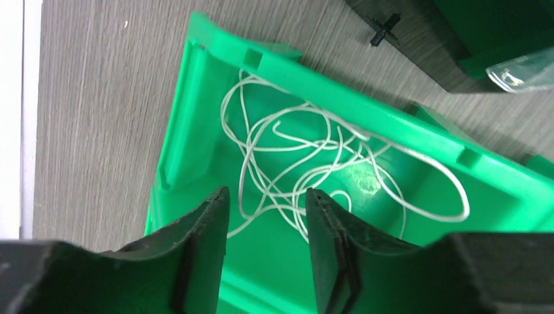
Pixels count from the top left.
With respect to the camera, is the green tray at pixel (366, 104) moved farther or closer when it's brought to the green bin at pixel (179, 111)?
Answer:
farther
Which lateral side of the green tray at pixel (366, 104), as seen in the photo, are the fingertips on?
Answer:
left
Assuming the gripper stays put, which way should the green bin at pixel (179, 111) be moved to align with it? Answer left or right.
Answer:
right
